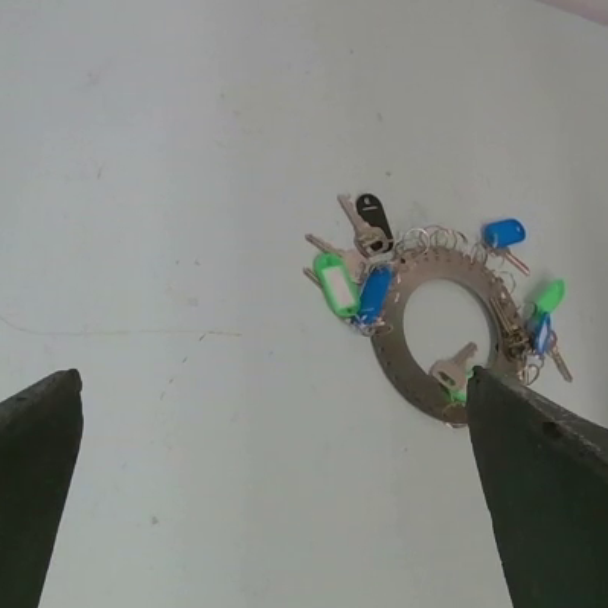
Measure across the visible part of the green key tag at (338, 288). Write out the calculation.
True size ≈ 5.0 cm
Opposite edges: (321, 253), (352, 316)
Size in the image = √((352 - 321)² + (316 - 253)²) = 70 px
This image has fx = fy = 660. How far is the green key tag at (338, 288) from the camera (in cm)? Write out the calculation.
Distance from the camera = focal length × true size / size in the image = 660 × 5.0 / 70 = 47.1 cm
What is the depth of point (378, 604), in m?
0.413
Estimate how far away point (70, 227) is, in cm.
40.7
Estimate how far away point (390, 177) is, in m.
0.528
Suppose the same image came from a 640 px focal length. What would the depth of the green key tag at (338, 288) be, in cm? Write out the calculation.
Distance from the camera = focal length × true size / size in the image = 640 × 5.0 / 70 = 45.7 cm
